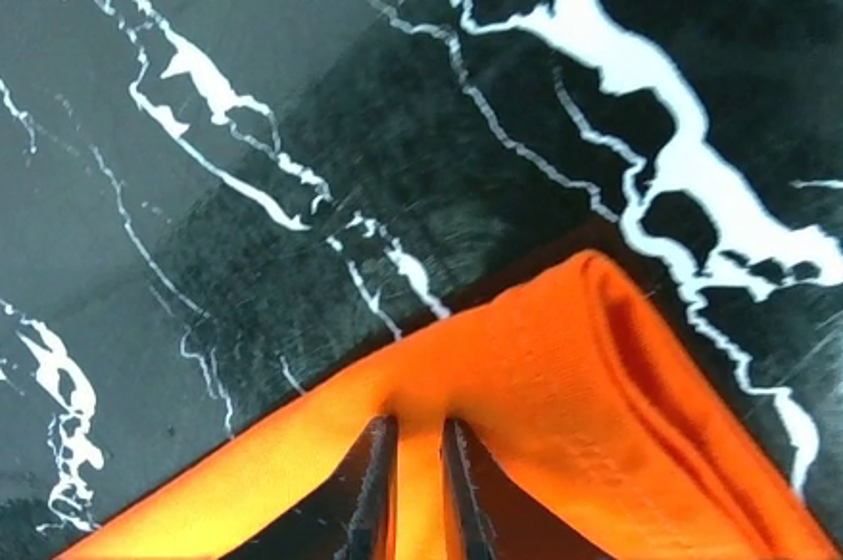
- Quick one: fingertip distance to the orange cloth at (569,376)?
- That's about 3.5 centimeters.
